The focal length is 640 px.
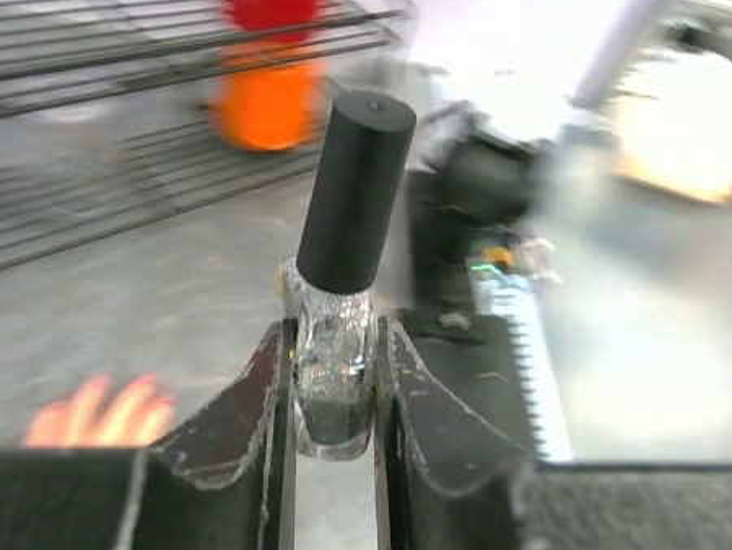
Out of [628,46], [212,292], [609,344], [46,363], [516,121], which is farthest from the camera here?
[628,46]

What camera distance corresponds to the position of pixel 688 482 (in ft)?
0.115

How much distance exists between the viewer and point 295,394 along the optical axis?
123 millimetres

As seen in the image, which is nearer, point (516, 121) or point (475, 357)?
point (516, 121)

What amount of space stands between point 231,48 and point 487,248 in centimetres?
29.2

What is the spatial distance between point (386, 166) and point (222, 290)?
423 mm

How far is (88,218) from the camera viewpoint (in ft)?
1.669

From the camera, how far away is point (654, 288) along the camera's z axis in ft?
2.150

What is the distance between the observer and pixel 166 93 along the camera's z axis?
63.2 cm

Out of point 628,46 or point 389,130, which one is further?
point 628,46

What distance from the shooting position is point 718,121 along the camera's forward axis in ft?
2.391

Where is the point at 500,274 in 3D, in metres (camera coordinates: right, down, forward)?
(0.126, -0.001, 0.606)

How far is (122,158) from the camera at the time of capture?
561mm

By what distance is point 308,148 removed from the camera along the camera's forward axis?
64.3 cm

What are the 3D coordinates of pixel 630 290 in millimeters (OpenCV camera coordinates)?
(264, 15, 645)

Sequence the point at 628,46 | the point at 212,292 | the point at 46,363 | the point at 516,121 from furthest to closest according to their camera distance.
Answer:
1. the point at 628,46
2. the point at 212,292
3. the point at 516,121
4. the point at 46,363

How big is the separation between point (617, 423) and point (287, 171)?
1.214 ft

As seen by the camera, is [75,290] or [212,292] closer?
[75,290]

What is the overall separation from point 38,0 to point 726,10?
115.7cm

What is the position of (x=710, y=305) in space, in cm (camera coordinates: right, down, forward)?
(35.5, 3.1, 66.6)

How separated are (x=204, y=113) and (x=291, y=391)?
1.827 feet

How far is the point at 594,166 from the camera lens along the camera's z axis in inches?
30.05

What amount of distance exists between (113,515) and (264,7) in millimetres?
492
